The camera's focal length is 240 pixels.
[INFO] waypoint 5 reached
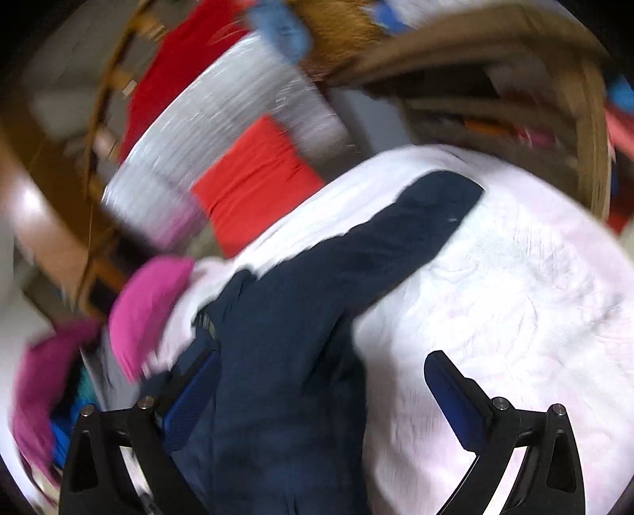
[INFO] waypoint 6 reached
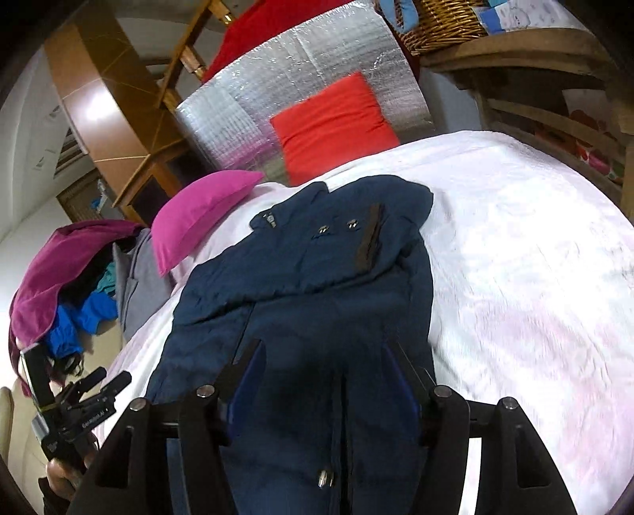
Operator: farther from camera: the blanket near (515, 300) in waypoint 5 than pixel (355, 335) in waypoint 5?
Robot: No.
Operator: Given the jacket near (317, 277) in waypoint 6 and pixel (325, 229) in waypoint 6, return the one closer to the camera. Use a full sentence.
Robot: Weighing the jacket near (317, 277) in waypoint 6 against pixel (325, 229) in waypoint 6 for camera distance, the nearer is the jacket near (317, 277) in waypoint 6.
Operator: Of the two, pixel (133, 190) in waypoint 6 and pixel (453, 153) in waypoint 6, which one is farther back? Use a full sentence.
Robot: Depth comparison of pixel (133, 190) in waypoint 6 and pixel (453, 153) in waypoint 6: the farther is pixel (133, 190) in waypoint 6.
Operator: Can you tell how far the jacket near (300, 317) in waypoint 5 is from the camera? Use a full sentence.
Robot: The jacket near (300, 317) in waypoint 5 appears at a camera distance of 26.4 centimetres.
